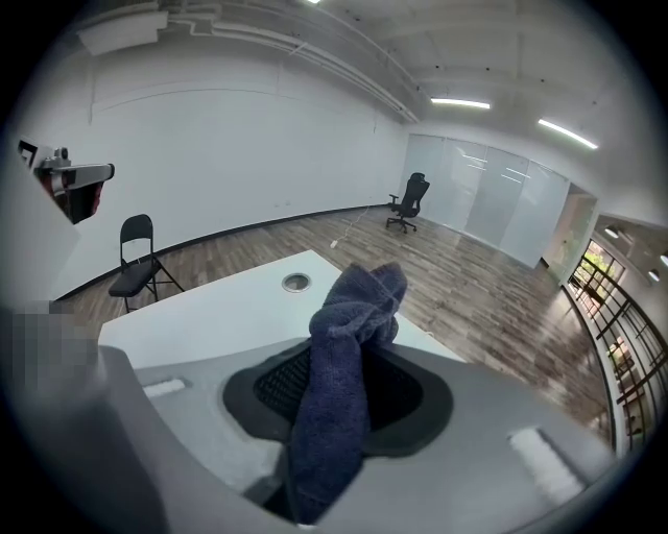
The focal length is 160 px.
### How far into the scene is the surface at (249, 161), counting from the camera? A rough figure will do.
1.80 metres.

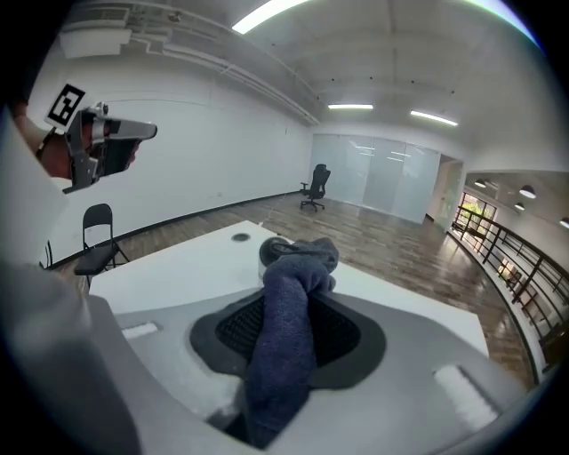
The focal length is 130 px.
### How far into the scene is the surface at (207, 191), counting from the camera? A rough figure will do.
2.34 metres.

